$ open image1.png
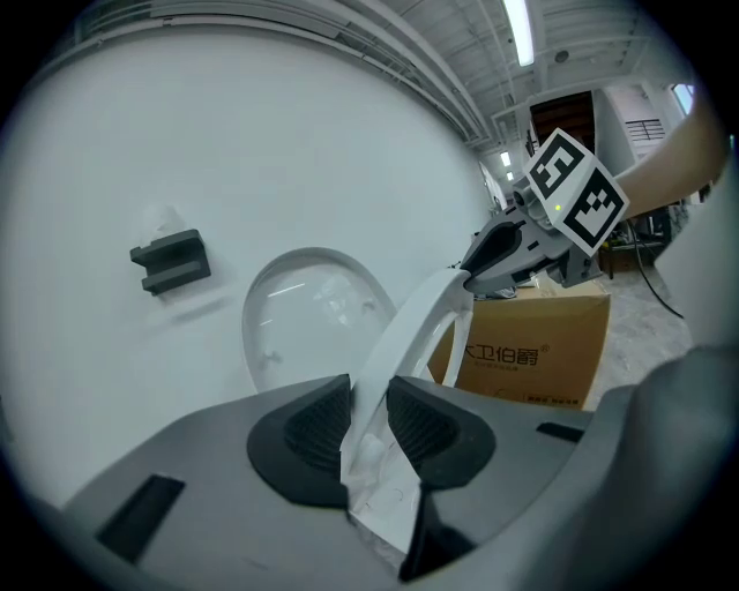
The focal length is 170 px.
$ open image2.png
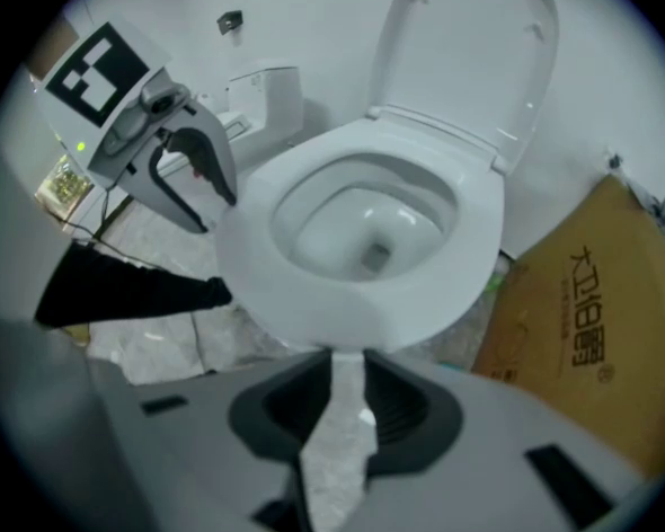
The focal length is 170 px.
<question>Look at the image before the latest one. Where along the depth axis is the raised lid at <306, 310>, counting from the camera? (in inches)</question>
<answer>13.9</answer>
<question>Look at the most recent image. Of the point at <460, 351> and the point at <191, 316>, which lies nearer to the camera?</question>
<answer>point at <460, 351></answer>
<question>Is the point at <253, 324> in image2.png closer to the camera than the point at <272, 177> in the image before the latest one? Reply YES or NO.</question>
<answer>NO.</answer>
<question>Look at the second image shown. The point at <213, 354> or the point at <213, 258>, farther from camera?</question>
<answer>point at <213, 258></answer>
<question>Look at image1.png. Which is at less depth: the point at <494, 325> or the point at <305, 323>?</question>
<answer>point at <305, 323></answer>
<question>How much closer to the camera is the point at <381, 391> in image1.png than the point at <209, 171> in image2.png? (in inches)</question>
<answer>2.0</answer>
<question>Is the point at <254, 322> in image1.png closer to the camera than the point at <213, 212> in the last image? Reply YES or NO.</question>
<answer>YES.</answer>
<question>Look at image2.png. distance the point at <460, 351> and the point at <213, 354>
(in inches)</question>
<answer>36.7</answer>
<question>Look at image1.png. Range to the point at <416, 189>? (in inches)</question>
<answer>39.4</answer>
